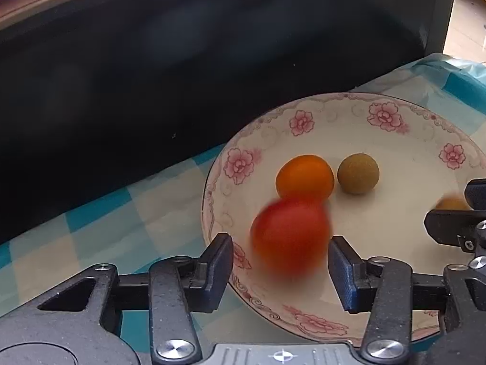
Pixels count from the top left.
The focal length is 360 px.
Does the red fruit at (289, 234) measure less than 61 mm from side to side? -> Yes
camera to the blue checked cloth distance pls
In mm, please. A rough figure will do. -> 220 mm
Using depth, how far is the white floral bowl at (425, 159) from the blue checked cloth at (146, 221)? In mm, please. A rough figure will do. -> 189 mm
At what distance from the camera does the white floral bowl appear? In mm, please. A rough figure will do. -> 227 mm
